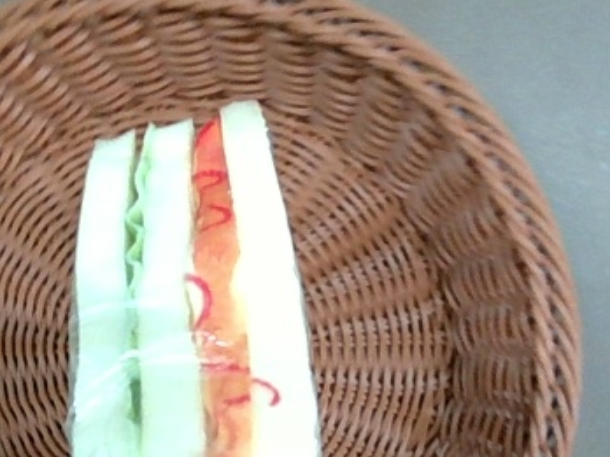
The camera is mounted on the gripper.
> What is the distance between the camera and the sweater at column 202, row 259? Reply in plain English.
I'd need a view that shows the sweater, and this one doesn't.
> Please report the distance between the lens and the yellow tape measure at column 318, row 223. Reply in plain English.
The camera can't see the yellow tape measure from here.
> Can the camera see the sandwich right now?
Yes
